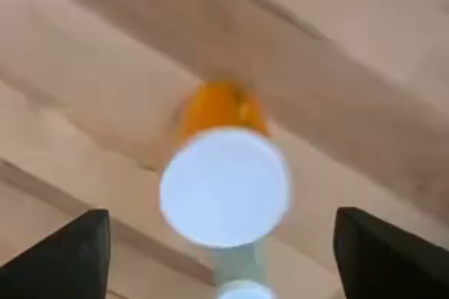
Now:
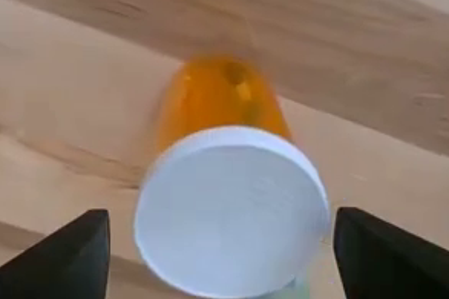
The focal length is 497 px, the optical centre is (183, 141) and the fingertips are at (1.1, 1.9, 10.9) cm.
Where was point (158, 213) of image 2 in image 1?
[180, 180]
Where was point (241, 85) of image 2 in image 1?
[244, 104]
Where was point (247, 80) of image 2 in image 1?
[248, 102]
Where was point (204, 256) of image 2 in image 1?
[202, 210]
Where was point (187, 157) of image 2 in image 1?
[206, 144]
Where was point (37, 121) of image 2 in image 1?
[86, 103]
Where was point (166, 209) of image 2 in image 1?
[186, 178]
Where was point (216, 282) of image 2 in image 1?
[206, 229]
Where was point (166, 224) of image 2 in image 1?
[185, 187]
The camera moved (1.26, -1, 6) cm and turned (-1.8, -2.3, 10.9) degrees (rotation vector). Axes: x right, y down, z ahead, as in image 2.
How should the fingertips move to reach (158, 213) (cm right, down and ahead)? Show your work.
Same point in image 1: (180, 180)
Lens distortion: small
Without the rotation = (180, 180) rotated by (1.8, 2.3, -10.9) degrees = (206, 162)
Parallax in y = 162 - 213 = -51 px
Pixels from centre = 162 - 141 = 21 px
Depth = (focal length * move down - pixels from centre * move ahead) / parallax = (497 * (-1) - 21 * 6) / (-51) = (-497 - 126) / (-51) = -623 / (-51) = 12.2 cm
Right of the camera = (x - centre x) * depth / focal length = (158 - 183) * 12.2 / 497 = -0.6 cm
Down from the camera = (y - centre y) * depth / focal length = (213 - 141) * 12.2 / 497 = 1.8 cm
Offset = (right, down, depth) - fingertips = (-0.6, 1.8, 12.2) - (1.1, 1.9, 10.9) = (-1.7, -0.1, 1.3) cm
If I closed now, would that point be between the fingertips? maybe
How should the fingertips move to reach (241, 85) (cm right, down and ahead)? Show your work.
Same point in image 1: (244, 104)
Lens distortion: small
Without the rotation = (244, 104) rotated by (1.8, 2.3, -10.9) degrees = (255, 75)
Parallax in x = 255 - 241 = 14 px
Pixels from centre = 255 - 183 = 72 px
Depth = (focal length * move right - pixels from centre * move ahead) / parallax = (497 * 1.26 - 72 * 6) / 14 = (626.22 - 432) / 14 = 194.22 / 14 = 13.9 cm
Right of the camera = (x - centre x) * depth / focal length = (241 - 183) * 13.9 / 497 = 1.6 cm
Down from the camera = (y - centre y) * depth / focal length = (85 - 141) * 13.9 / 497 = -1.6 cm
Offset = (right, down, depth) - fingertips = (1.6, -1.6, 13.9) - (1.1, 1.9, 10.9) = (0.5, -3.5, 3.0) cm
If I closed now, would that point be between the fingertips? no
